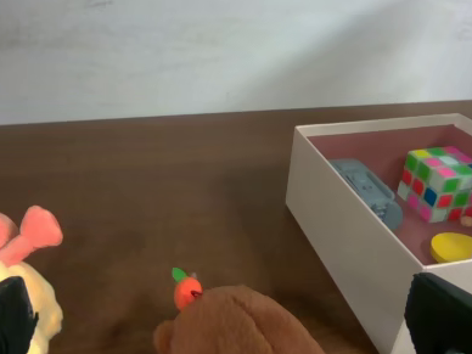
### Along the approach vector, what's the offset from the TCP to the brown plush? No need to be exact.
6 centimetres

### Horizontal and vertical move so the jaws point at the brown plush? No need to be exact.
right: 1 centimetre, down: 9 centimetres

